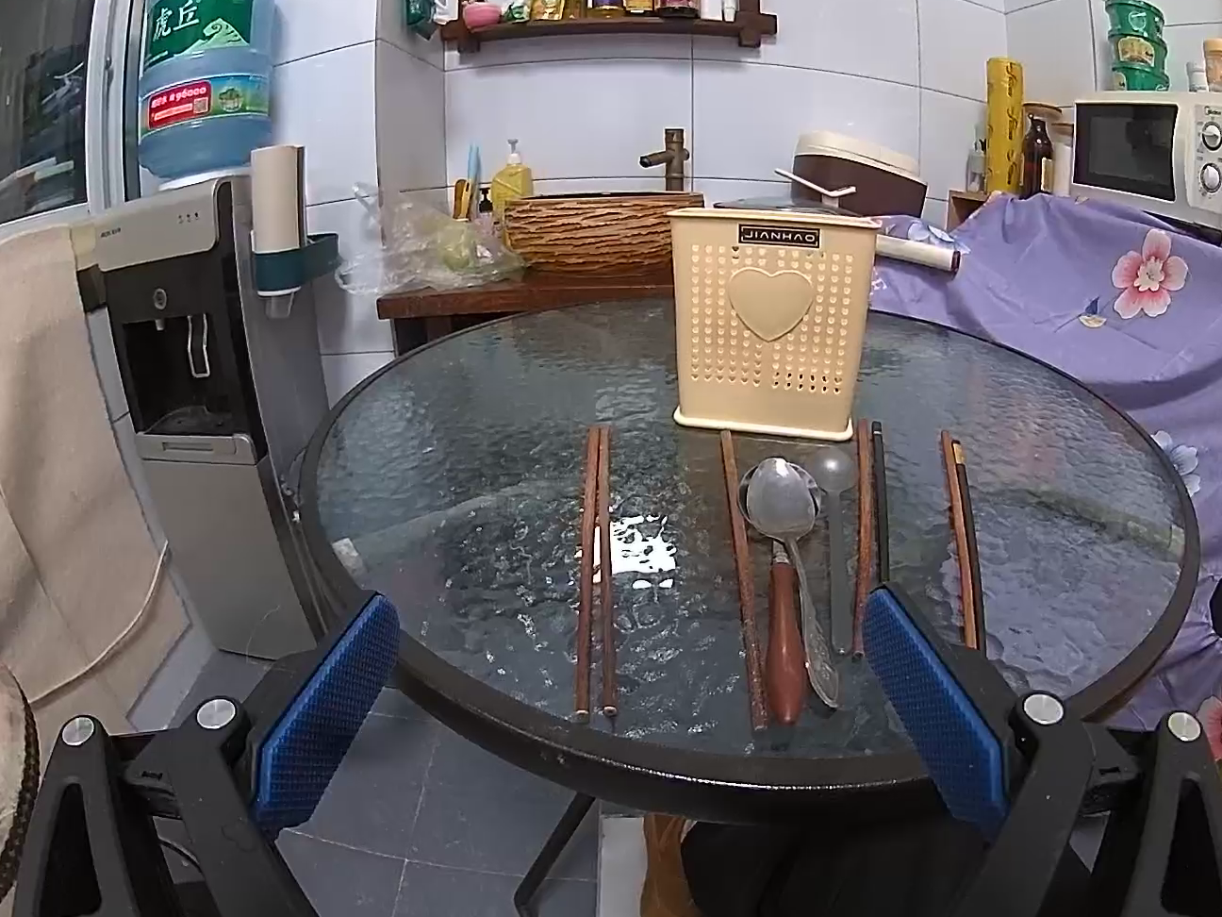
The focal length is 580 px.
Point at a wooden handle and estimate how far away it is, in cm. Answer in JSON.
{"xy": [783, 660], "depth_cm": 20.4}
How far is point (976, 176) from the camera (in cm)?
120.7
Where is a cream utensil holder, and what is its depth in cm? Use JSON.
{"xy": [772, 290], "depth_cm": 37.0}
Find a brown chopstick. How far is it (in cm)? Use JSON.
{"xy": [725, 439], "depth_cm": 39.7}
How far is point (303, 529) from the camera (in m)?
0.31
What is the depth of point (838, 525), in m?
0.31
